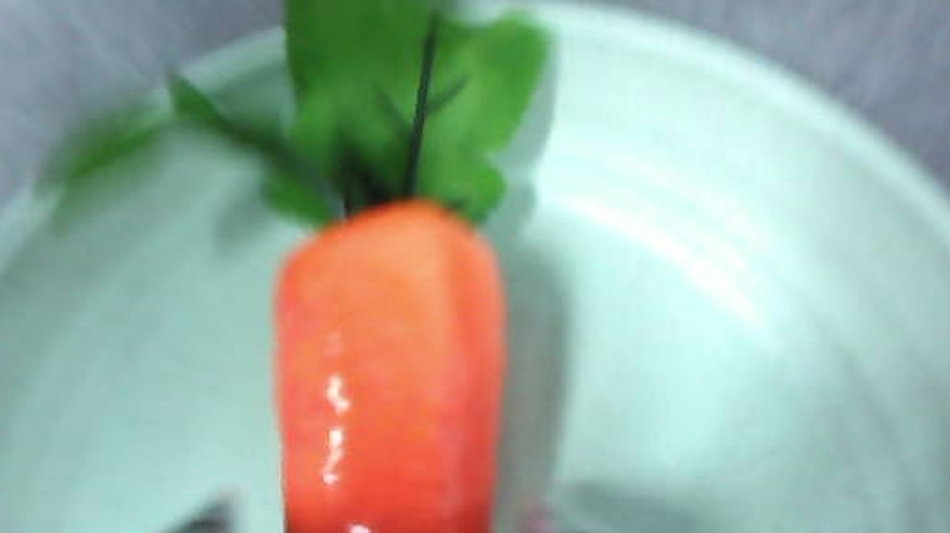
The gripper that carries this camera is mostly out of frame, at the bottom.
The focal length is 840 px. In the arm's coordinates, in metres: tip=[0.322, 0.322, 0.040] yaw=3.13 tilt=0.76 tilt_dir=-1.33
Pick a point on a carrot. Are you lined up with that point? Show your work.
Carrot: at (387, 470)
Going straight down, the gripper lands at: (382, 515)
Error right in the image: about 0.004 m
Error up in the image: about 0.004 m
Image right, in the arm's axes = (cos(yaw), sin(yaw)) = (cos(3.13), sin(3.13)) = (-1.000, 0.012)
Image up, in the arm's axes = (-sin(yaw), cos(yaw)) = (-0.012, -1.000)
Move = error right * image right + error up * image up = 0.004 * (-1.000, 0.012) + 0.004 * (-0.012, -1.000) = (-0.004, -0.004) m
Goal = tip + move = (0.322, 0.322) + (-0.004, -0.004) = (0.318, 0.318) m
Distance to move = sqrt((-0.004)^2 + (-0.004)^2) = 0.006 m
Lined up (within 0.02 m)? 0.006 < 0.02, so yes
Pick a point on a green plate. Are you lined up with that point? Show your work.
Green plate: at (740, 377)
Going straight down, the gripper lands at: (382, 515)
Error right in the image: about 0.060 m
Error up in the image: about 0.027 m
Image right, in the arm's axes = (cos(yaw), sin(yaw)) = (cos(3.13), sin(3.13)) = (-1.000, 0.012)
Image up, in the arm's axes = (-sin(yaw), cos(yaw)) = (-0.012, -1.000)
Move = error right * image right + error up * image up = 0.060 * (-1.000, 0.012) + 0.027 * (-0.012, -1.000) = (-0.060, -0.026) m
Goal = tip + move = (0.322, 0.322) + (-0.060, -0.026) = (0.262, 0.296) m
Distance to move = sqrt((-0.060)^2 + (-0.026)^2) = 0.065 m
Lined up (within 0.02 m)? 0.065 >= 0.02, so no
